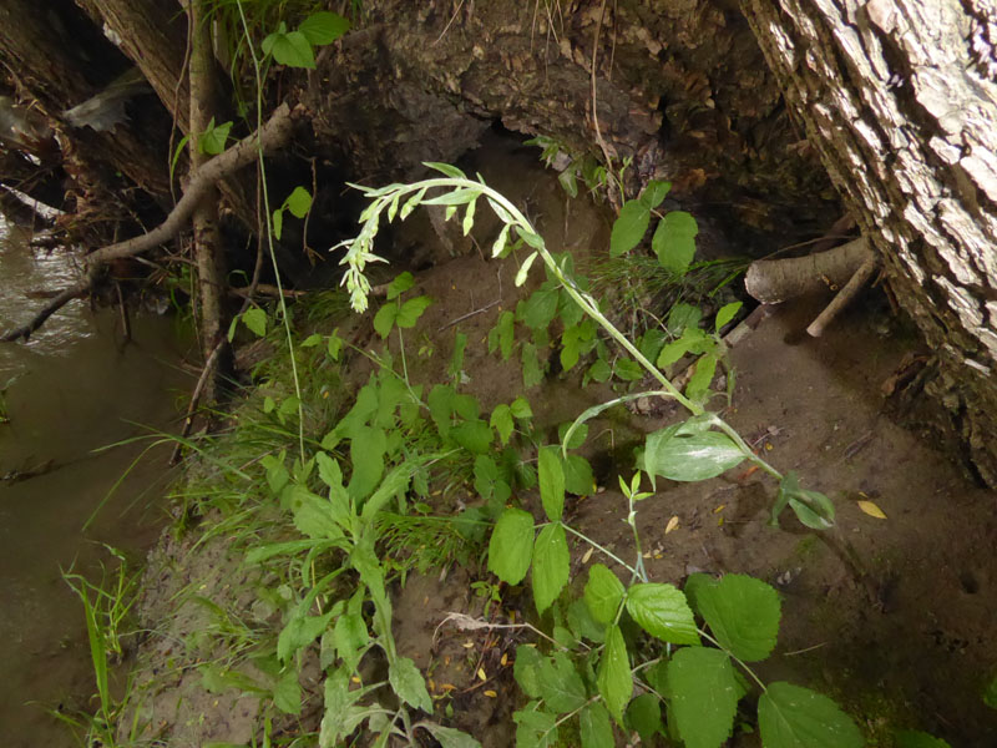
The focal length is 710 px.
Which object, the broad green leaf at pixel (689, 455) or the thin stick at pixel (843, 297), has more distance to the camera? the thin stick
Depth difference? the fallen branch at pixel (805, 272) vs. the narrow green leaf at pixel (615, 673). 15.6 centimeters
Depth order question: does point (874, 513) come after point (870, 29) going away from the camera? yes
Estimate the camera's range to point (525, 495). 73.7 centimeters
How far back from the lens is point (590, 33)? 63.4 centimeters
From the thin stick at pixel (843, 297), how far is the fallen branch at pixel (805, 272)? 4.1 centimeters
